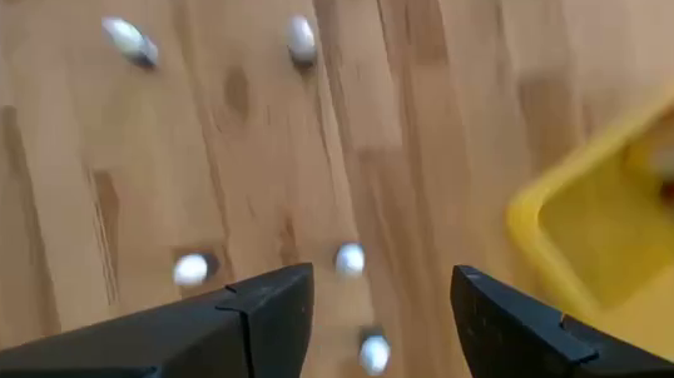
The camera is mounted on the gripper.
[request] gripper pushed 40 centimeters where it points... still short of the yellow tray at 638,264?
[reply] No.
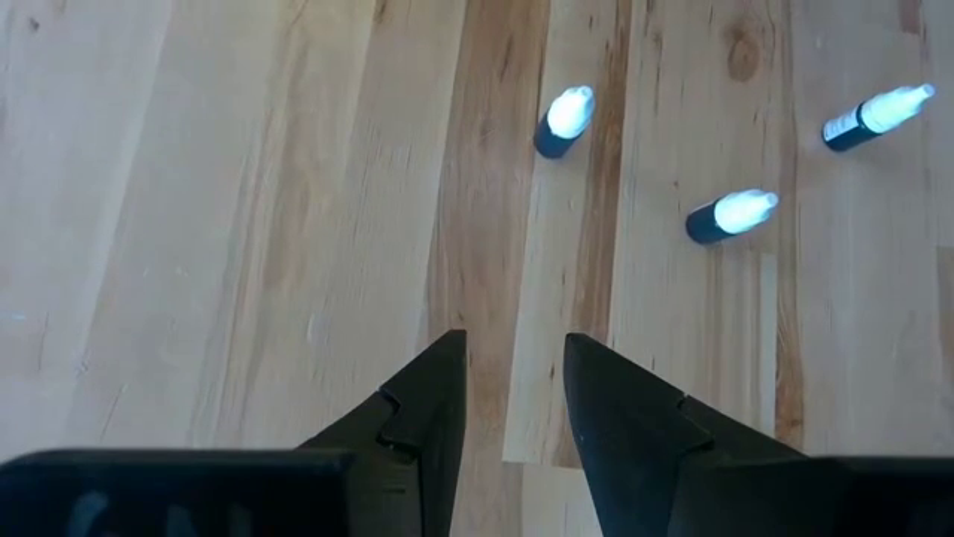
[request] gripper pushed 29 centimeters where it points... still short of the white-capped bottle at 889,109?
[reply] No.
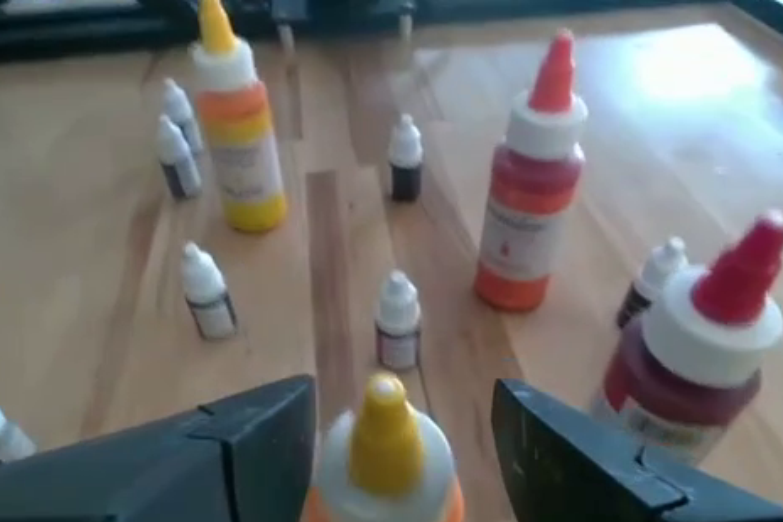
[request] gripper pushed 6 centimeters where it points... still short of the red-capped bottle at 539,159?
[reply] Yes.
